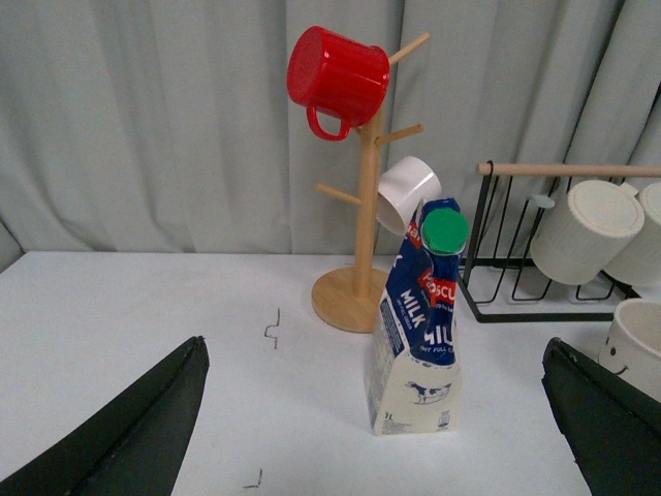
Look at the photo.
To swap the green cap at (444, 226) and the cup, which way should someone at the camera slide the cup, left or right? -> Right.
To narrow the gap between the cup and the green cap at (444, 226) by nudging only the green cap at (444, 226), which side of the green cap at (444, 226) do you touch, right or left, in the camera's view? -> Right.
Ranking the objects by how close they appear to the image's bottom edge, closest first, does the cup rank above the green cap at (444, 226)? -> No.
